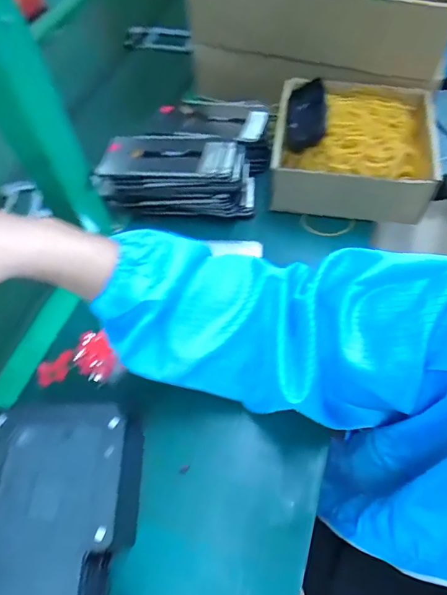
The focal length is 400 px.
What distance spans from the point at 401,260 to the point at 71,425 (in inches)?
11.76

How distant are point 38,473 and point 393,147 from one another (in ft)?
1.691

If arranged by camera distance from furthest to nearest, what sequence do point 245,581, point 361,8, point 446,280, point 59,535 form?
point 361,8 > point 245,581 > point 59,535 > point 446,280

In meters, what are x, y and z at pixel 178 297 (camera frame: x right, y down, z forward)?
(-0.034, 0.000, 0.309)

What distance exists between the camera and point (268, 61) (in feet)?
1.886

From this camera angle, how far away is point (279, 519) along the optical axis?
37.3cm

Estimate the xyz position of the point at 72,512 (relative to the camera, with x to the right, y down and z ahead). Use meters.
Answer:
(-0.113, 0.162, 0.302)

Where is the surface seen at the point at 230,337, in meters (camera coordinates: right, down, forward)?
(0.005, 0.032, 0.320)

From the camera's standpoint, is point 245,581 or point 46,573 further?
point 245,581

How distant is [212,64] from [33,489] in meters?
0.613

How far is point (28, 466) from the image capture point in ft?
1.033

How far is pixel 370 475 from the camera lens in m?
0.393

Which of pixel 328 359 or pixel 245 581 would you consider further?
pixel 245 581

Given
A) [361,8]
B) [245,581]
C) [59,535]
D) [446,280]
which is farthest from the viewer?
[361,8]

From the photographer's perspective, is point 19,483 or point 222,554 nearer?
point 19,483

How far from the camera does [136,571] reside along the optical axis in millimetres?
344

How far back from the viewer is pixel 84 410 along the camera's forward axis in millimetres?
341

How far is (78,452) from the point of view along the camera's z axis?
1.068ft

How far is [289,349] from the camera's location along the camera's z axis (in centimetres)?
32.6

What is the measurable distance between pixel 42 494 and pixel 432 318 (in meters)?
0.309

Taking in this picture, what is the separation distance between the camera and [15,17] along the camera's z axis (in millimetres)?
288

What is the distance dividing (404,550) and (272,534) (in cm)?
12.7

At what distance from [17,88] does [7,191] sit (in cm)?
30.3
